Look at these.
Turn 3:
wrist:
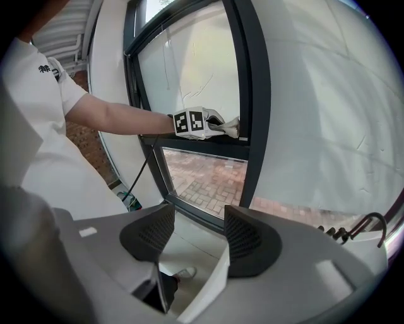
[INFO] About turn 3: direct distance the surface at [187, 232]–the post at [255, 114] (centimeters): 108.3
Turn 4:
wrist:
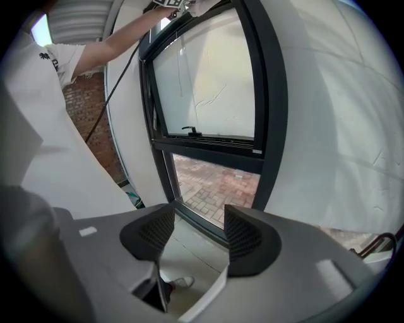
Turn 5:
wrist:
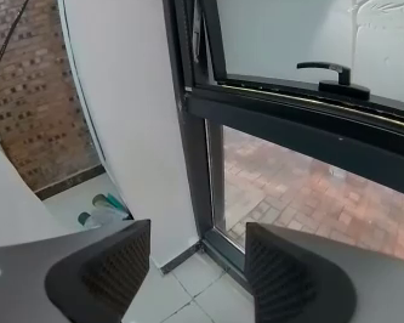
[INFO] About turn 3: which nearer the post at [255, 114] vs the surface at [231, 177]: post at [255, 114]
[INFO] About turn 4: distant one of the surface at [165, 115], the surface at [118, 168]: surface at [118, 168]
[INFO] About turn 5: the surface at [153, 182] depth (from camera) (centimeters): 66.4
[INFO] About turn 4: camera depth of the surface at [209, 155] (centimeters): 46.0
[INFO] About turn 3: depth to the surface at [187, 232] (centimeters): 81.6
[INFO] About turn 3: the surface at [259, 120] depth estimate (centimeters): 27.3
